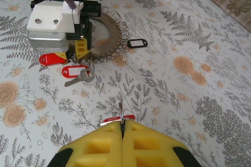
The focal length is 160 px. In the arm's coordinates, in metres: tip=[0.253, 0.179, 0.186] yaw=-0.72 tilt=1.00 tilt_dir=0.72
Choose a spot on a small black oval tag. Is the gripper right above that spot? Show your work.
Small black oval tag: at (136, 43)
Where the gripper would land: (97, 151)
Offset right in the picture ≈ 0.073 m
Offset up in the picture ≈ 0.212 m
Picture right, in the arm's axes = (cos(yaw), sin(yaw)) = (cos(-0.72), sin(-0.72)) = (0.752, -0.659)
Picture up, in the arm's axes = (-sin(yaw), cos(yaw)) = (0.659, 0.752)
Move = offset right × picture right + offset up × picture up = 0.073 × (0.752, -0.659) + 0.212 × (0.659, 0.752) = (0.195, 0.111) m
Target = tip + move = (0.253, 0.179) + (0.195, 0.111) = (0.448, 0.290) m
Length of the move = √(0.195² + 0.111²) = 0.224 m
Lined up (within 0.02 m)? 0.224 ≥ 0.02, so no
